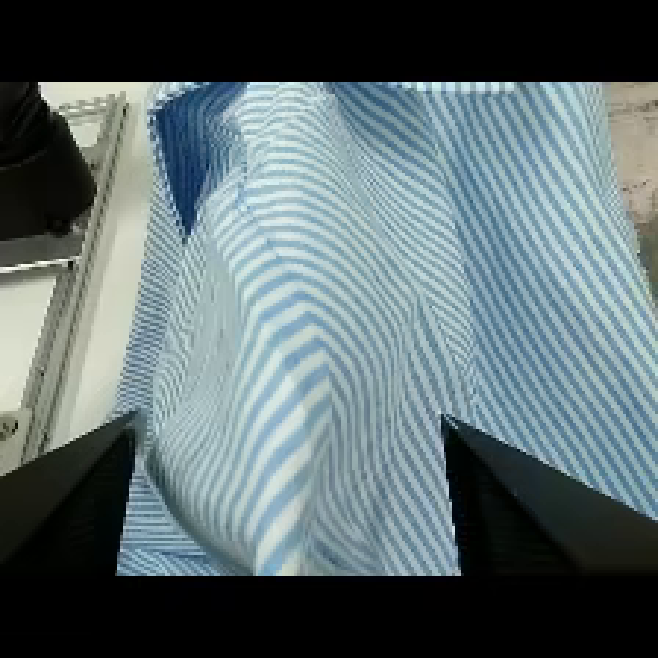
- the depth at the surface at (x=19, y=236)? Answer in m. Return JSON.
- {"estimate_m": 0.617}
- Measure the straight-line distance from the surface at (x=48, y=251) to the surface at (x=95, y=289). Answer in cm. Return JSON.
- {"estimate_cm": 6.7}
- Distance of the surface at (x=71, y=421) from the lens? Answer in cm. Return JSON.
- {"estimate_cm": 48.2}
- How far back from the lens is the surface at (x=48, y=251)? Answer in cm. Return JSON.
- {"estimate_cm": 60.5}
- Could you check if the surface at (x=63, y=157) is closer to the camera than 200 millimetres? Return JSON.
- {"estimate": false}
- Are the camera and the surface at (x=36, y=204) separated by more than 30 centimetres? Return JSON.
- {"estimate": true}
